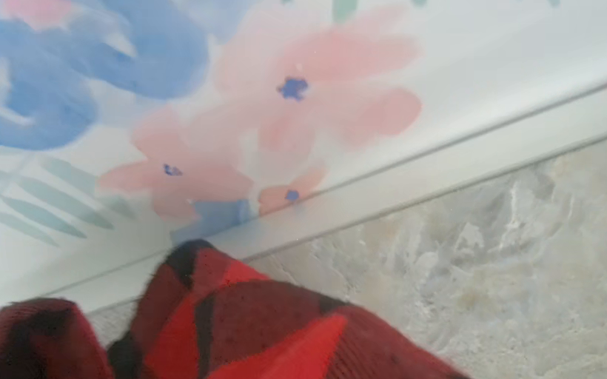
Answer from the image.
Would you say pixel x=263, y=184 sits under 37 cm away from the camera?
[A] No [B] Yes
B
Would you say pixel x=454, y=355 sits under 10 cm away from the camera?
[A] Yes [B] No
B
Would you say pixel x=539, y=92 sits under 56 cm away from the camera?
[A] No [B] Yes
B
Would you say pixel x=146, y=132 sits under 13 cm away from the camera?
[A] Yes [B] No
B
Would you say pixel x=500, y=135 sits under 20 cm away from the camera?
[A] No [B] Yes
A
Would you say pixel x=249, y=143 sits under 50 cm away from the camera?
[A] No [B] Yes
B
